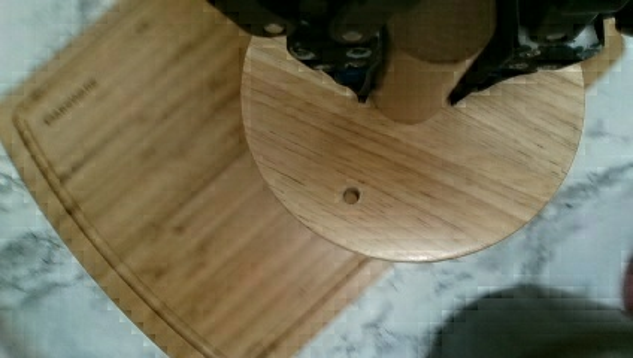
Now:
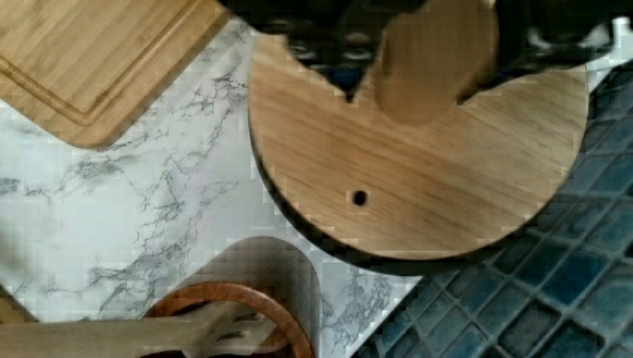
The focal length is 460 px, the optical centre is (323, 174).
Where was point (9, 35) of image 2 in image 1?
[168, 276]
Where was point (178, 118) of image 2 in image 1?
out of view
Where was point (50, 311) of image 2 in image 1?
out of view
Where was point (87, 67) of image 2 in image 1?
[245, 318]
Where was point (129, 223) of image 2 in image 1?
out of view
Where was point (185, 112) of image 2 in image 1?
out of view
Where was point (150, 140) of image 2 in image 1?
out of view
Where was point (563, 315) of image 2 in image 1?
out of view
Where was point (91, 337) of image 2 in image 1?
out of view
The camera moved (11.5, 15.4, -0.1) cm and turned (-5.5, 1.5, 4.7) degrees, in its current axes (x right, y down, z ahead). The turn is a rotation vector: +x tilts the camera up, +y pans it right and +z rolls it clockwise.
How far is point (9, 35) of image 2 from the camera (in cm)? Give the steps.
In image 1: (168, 276)
Lens distortion: small
Corrected for the turn = (168, 276) rotated by (5.5, -1.5, -4.7) degrees = (164, 244)
Parallax in y = 244 - 35 = 209 px
Pixels from centre = 244 - 174 = 70 px
Depth = (focal length × move down - pixels from centre × move ahead) / parallax = (460 × 15.4 - 70 × (-0.1)) / 209 = (7084 - (-7)) / 209 = 7091 / 209 = 33.9 cm
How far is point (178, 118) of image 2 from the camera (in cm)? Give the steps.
In image 1: out of view, so can't triangulate
Depth by eye ≈ 35.8 cm
